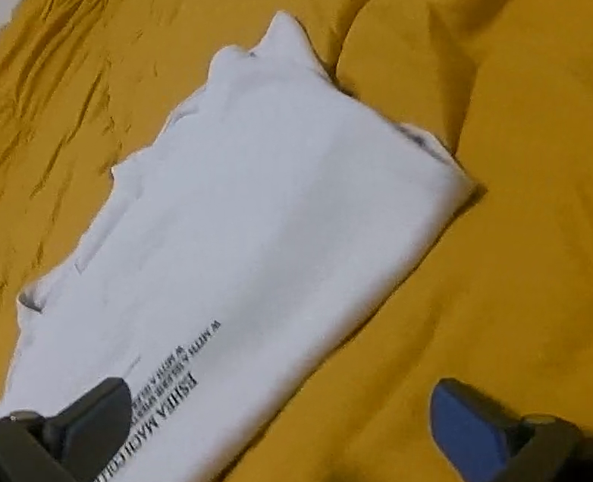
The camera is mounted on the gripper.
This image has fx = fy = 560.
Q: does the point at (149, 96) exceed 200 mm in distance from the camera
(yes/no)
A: yes
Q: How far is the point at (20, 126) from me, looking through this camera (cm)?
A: 133.4 cm
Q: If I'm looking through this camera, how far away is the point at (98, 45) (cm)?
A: 107.8 cm
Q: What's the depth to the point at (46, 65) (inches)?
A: 51.6 in
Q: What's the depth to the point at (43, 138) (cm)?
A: 111.0 cm
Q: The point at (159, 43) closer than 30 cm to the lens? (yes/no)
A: no
